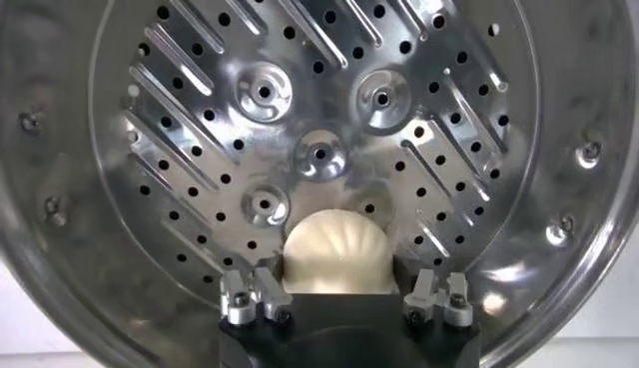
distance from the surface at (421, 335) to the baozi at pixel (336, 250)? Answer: Estimated: 9 centimetres.
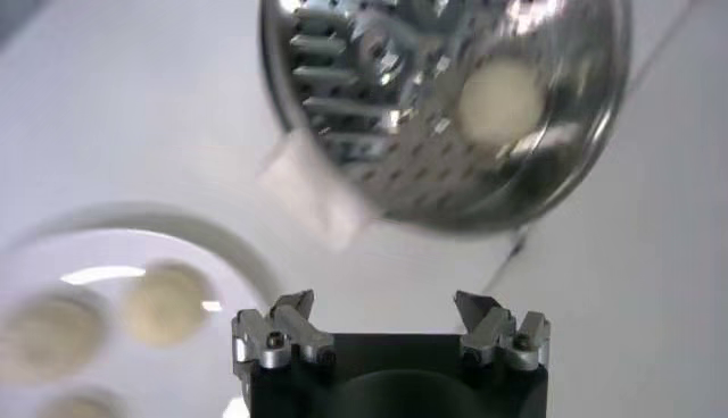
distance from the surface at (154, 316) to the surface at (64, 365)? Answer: Estimated: 9 centimetres.
